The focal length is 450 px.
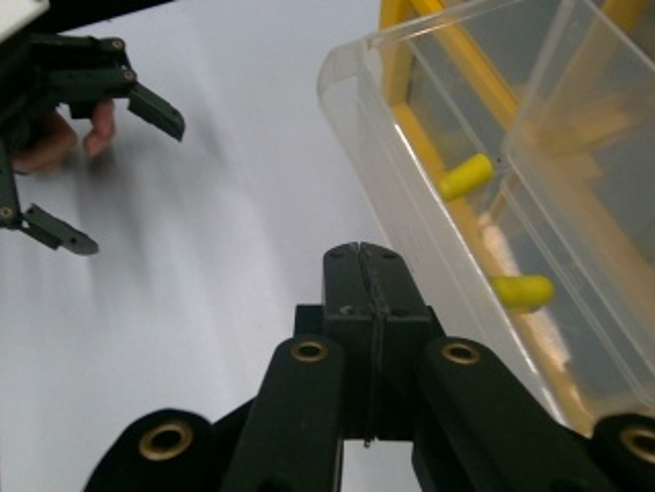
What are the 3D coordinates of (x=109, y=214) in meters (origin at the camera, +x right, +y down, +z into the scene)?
(-0.167, -0.024, 0.333)

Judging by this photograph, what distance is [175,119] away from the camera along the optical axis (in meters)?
0.287

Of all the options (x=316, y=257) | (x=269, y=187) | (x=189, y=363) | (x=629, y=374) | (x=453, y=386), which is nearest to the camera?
(x=453, y=386)

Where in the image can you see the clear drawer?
(455,206)

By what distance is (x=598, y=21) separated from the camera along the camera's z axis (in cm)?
12.7

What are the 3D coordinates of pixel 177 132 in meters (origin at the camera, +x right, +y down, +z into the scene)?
(-0.101, -0.076, 0.294)

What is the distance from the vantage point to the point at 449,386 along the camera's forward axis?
6.6cm

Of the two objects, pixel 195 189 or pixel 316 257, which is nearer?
pixel 316 257

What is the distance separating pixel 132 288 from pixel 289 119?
180 mm

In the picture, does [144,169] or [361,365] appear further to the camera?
[144,169]

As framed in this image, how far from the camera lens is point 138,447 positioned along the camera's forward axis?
0.182 ft

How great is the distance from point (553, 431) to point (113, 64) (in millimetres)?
314

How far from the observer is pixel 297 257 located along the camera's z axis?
12.23 inches

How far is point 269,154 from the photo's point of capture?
0.351 m

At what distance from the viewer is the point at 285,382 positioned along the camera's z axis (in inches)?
2.61

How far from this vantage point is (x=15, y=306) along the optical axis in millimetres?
303

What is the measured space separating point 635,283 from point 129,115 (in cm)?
37.3

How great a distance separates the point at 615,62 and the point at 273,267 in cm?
22.6
